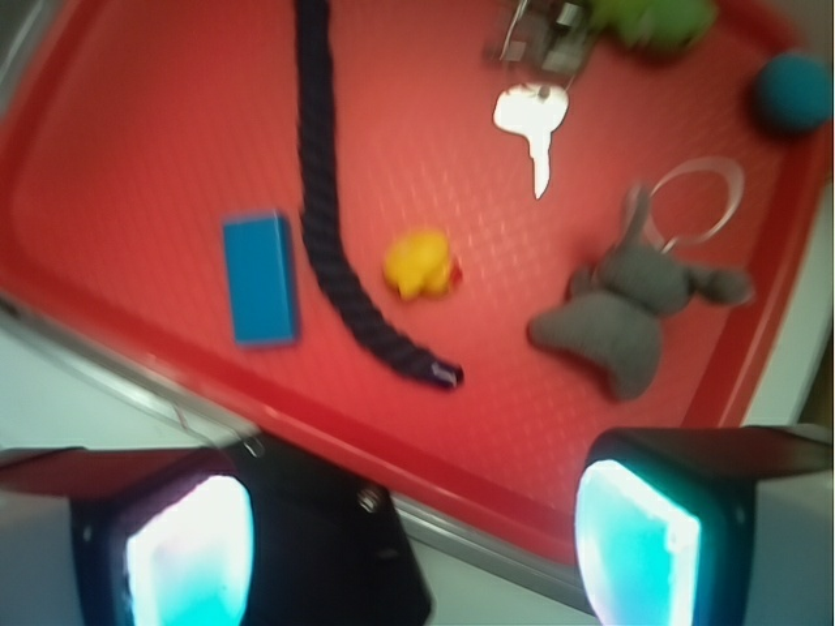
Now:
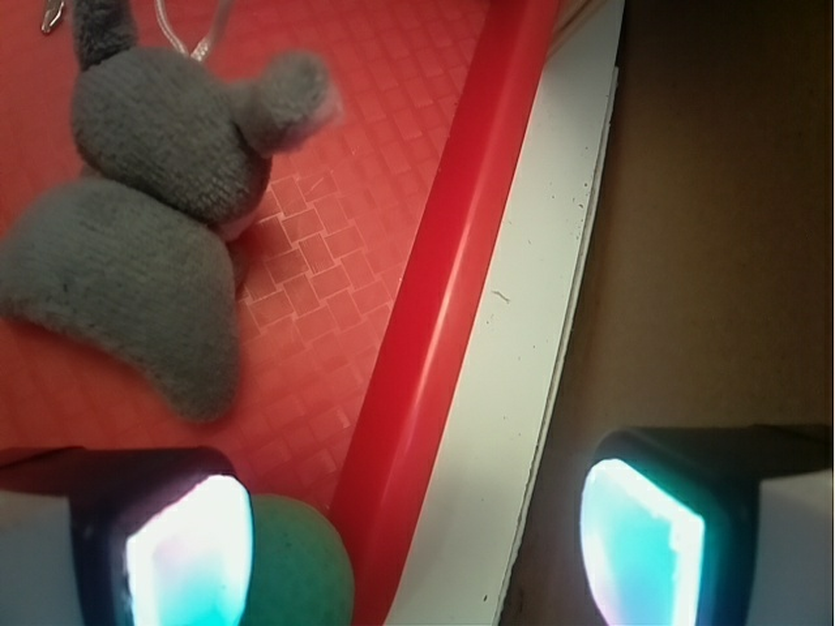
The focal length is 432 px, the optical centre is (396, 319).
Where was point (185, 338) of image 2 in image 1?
[646, 358]
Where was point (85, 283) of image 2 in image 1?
[615, 332]
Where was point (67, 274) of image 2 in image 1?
[607, 328]
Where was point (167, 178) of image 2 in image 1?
[657, 293]
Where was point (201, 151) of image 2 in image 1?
[676, 284]
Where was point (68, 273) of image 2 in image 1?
[608, 327]
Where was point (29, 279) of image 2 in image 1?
[586, 327]
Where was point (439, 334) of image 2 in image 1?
[749, 365]
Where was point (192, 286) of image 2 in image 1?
[655, 336]
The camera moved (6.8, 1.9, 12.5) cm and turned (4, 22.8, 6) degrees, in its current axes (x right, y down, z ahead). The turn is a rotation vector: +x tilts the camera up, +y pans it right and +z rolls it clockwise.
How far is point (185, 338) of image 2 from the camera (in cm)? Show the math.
Match in image 1: (646, 358)
Lens distortion: small
Corrected for the turn = (646, 358) rotated by (-4, -22.8, -6) degrees = (456, 367)
Shift in x = 456 − 185 = 271 px
Pixels from centre = 456 − 396 = 60 px
Depth = (focal length × move right − pixels from centre × move ahead) ÷ shift = (432 × 6.8 − 60 × 12.5) ÷ 271 = (2937.6 − 750) ÷ 271 = 2187.6 ÷ 271 = 8.1 cm
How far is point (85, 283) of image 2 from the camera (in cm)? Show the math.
Match in image 1: (615, 332)
Lens distortion: too large to triangulate
Estimated depth ≈ 6.9 cm
